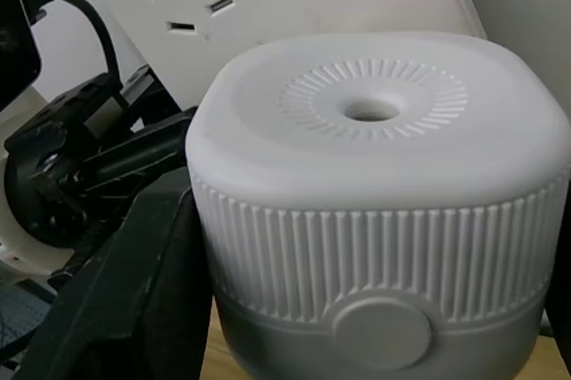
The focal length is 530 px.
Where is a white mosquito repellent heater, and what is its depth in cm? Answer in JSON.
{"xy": [379, 185], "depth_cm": 6.3}
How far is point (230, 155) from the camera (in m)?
0.069
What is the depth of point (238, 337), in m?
0.078
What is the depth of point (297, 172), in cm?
6.5
